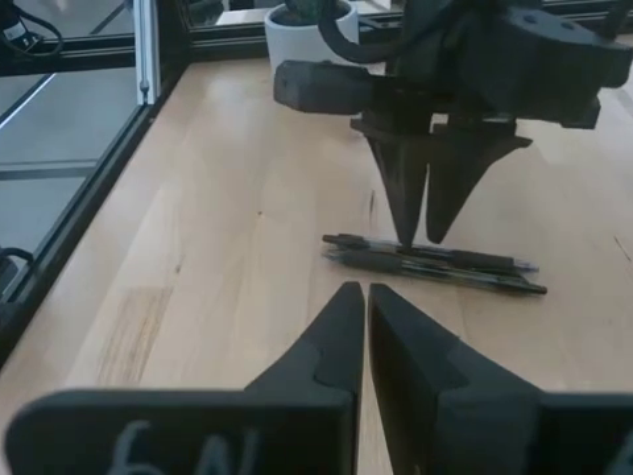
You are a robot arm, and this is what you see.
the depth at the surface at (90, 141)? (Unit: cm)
205 centimetres

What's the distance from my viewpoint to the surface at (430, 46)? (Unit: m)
0.21 metres

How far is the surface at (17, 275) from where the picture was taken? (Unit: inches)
12 inches

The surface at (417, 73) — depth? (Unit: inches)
9 inches

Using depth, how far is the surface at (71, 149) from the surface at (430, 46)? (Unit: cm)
219 centimetres

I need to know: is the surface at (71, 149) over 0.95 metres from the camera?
Yes

